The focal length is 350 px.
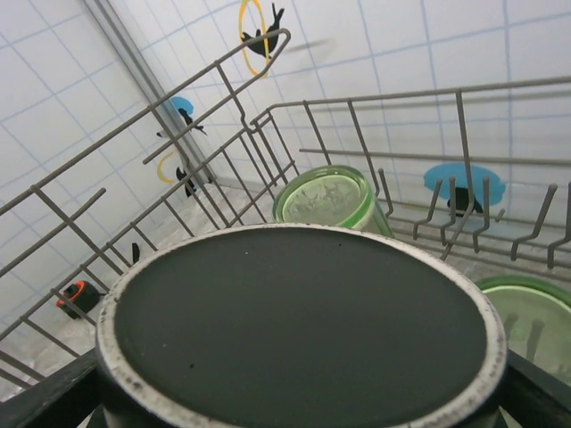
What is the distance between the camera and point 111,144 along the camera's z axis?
67.5cm

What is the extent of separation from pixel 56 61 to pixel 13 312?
445 millimetres

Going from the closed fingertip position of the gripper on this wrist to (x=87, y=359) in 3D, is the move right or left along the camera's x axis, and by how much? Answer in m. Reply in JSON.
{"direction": "left", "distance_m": 0.042}

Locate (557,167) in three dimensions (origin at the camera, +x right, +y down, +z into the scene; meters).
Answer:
(0.247, -0.044, 0.318)

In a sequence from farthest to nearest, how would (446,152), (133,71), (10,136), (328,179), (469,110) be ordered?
(133,71) > (10,136) > (446,152) > (469,110) > (328,179)

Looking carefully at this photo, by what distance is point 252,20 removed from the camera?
435 mm

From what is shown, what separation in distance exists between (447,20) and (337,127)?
0.619 ft

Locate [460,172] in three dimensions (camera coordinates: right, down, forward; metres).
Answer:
(0.192, -0.047, 0.387)

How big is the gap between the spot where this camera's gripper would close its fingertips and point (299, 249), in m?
0.025

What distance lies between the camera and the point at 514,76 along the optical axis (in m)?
0.293

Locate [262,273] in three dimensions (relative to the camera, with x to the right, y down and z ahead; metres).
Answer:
(-0.007, 0.015, 0.087)

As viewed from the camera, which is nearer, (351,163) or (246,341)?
(246,341)

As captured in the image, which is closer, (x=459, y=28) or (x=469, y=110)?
(x=459, y=28)

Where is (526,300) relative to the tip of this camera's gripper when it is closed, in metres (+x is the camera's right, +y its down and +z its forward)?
(0.111, 0.007, 0.070)

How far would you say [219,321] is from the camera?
7.0cm

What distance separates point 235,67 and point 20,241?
476 mm

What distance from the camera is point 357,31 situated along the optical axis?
0.357m

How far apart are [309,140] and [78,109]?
0.433 meters

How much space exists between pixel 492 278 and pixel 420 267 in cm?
11.2

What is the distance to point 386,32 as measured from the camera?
33.8cm

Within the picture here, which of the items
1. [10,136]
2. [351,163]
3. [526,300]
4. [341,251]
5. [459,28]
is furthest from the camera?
[10,136]

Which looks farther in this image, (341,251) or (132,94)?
(132,94)

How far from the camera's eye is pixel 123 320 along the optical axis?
0.067 metres

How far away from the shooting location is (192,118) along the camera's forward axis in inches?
27.54

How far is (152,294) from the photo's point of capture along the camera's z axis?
7.5 cm

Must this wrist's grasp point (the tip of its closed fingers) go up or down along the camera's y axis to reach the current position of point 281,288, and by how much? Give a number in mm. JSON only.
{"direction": "up", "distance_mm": 17}

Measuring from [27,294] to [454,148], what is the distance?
0.723 meters
